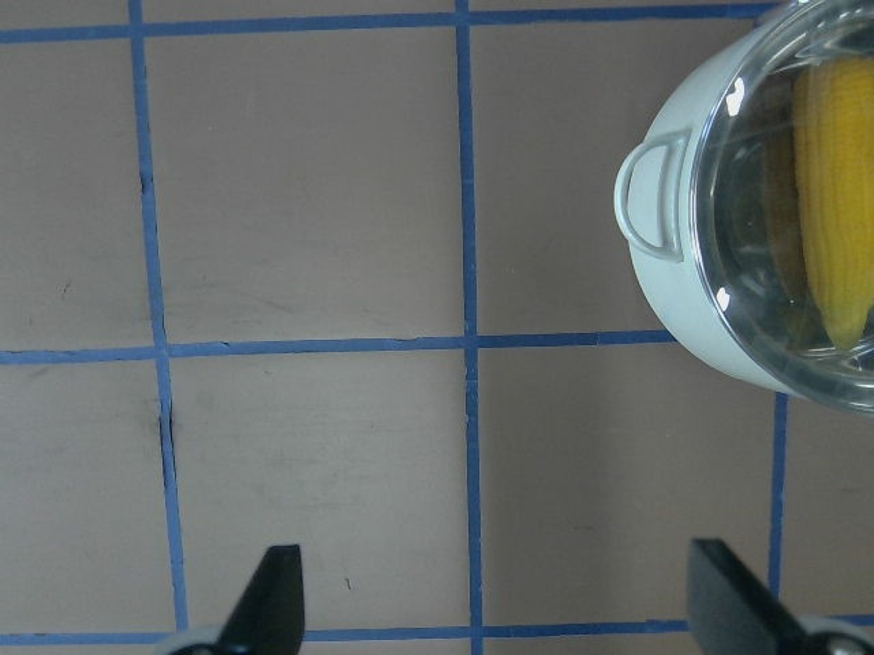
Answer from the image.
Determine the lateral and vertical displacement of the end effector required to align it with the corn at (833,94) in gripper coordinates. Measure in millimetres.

224 millimetres to the right, 175 millimetres up

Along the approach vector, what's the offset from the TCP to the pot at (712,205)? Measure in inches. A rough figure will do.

8 inches

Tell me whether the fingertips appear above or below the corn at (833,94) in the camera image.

Below

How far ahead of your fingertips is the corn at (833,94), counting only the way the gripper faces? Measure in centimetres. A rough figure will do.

24 centimetres

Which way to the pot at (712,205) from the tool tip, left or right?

Right

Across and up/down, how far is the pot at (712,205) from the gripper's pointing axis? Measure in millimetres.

139 millimetres to the right, 106 millimetres up

